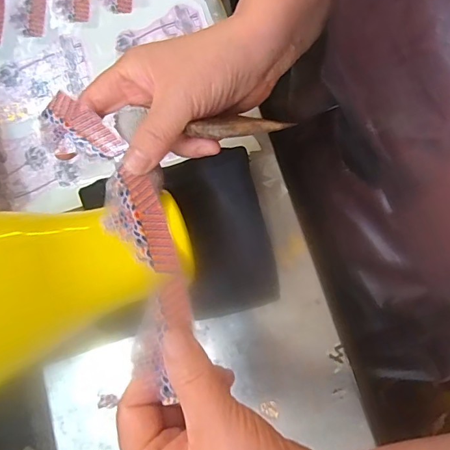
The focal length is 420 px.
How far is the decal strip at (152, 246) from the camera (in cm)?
25.9
